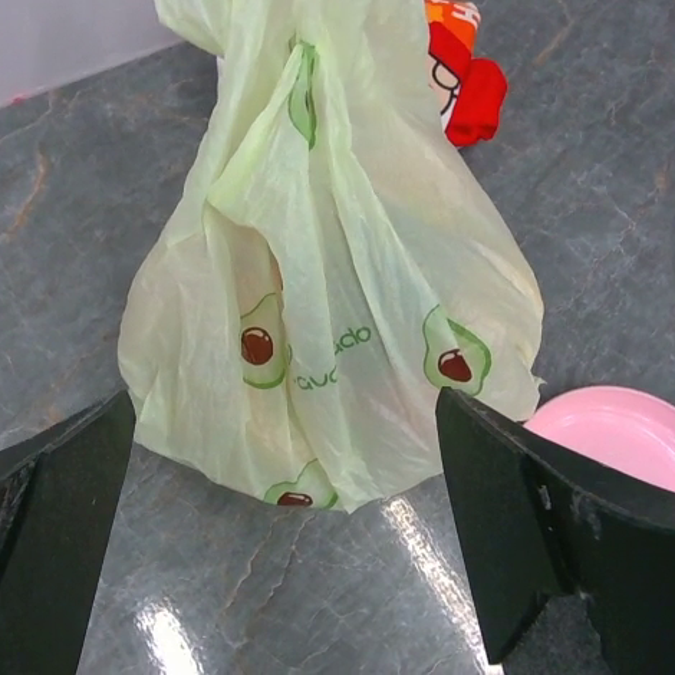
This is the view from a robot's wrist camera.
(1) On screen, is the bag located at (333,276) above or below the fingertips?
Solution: above
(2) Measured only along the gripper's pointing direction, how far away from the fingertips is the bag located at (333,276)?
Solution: 13.0 cm
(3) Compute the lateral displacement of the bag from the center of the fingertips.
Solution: right: 2.5 cm
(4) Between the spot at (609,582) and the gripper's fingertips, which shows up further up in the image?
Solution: the gripper's fingertips
